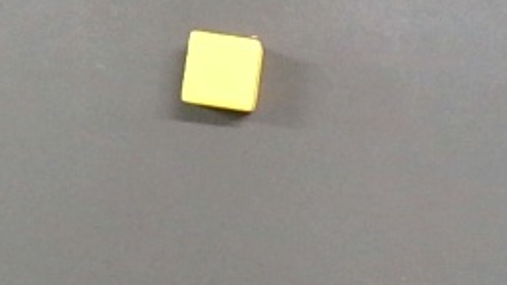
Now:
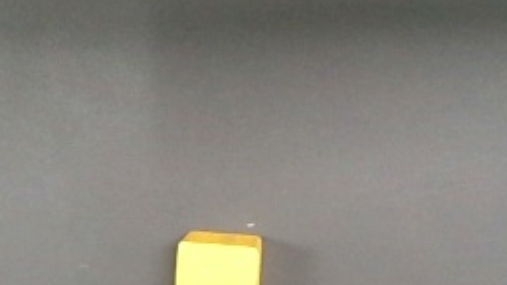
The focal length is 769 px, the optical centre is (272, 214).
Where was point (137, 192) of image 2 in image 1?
[154, 2]
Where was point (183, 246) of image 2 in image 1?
[191, 39]
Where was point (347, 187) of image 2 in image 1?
[342, 9]
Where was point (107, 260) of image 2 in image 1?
[122, 61]
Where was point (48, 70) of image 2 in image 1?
out of view
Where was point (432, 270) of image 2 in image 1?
[412, 90]
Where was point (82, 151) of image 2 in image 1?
out of view
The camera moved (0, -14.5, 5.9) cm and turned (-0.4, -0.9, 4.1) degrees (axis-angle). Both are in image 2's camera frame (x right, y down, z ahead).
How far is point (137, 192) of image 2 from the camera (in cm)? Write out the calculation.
In image 1: (154, 2)
Lens distortion: small
Corrected for the turn = (154, 2) rotated by (0.4, 0.9, -4.1) degrees = (151, 5)
Parallax in y = 5 − 192 = -187 px
Pixels from centre = 5 − 214 = -209 px
Depth = (focal length × move down − pixels from centre × move ahead) ÷ parallax = (769 × (-14.5) − (-209) × 5.9) ÷ (-187) = (-11150.5 − (-1233.1)) ÷ (-187) = -9917.4 ÷ (-187) = 53.0 cm
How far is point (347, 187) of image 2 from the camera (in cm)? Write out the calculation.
In image 1: (342, 9)
Lens distortion: small
Corrected for the turn = (342, 9) rotated by (0.4, 0.9, -4.1) degrees = (339, -2)
Parallax in y = -2 − 187 = -189 px
Pixels from centre = -2 − 214 = -216 px
Depth = (focal length × move down − pixels from centre × move ahead) ÷ parallax = (769 × (-14.5) − (-216) × 5.9) ÷ (-189) = (-11150.5 − (-1274.4)) ÷ (-189) = -9876.1 ÷ (-189) = 52.3 cm
